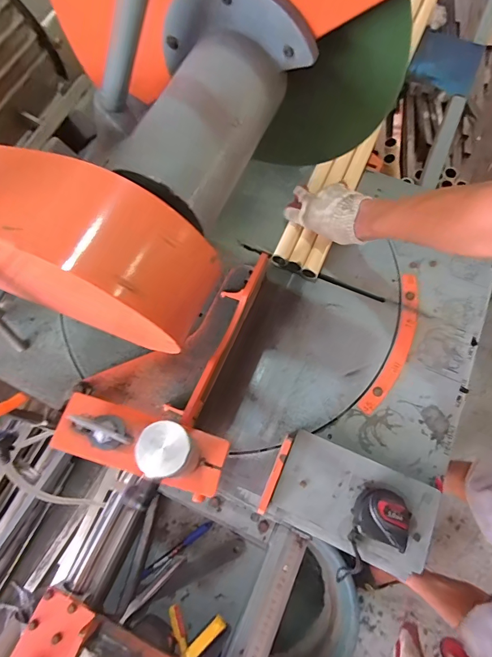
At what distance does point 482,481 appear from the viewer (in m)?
0.72

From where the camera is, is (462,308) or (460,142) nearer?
(462,308)

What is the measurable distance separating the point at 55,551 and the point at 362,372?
40.29 inches

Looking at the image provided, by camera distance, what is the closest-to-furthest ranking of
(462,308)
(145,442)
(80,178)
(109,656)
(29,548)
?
(80,178)
(145,442)
(109,656)
(462,308)
(29,548)

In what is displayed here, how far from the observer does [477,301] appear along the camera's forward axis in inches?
25.68

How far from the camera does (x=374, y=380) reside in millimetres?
594

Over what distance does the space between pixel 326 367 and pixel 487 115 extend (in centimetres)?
160.7

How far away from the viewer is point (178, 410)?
21.90 inches

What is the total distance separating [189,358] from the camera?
1.981ft

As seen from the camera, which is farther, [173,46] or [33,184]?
[173,46]

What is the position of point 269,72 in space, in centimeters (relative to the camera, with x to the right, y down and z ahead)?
(1.9, -20.4, 30.8)

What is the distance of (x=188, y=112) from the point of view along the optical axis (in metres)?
0.27

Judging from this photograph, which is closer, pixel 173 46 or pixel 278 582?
pixel 173 46

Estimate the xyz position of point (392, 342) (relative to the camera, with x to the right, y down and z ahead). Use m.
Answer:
(0.233, 0.023, 0.615)

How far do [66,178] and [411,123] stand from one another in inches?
64.39

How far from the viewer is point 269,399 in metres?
0.59

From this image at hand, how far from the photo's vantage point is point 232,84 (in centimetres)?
28.7

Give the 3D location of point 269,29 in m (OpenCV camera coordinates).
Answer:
(0.017, -0.221, 0.286)

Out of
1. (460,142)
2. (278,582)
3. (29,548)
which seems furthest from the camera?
(460,142)

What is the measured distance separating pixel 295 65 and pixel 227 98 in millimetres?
68

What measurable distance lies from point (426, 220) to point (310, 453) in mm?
330

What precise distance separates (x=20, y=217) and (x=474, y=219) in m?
0.40

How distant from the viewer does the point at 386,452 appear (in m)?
0.56
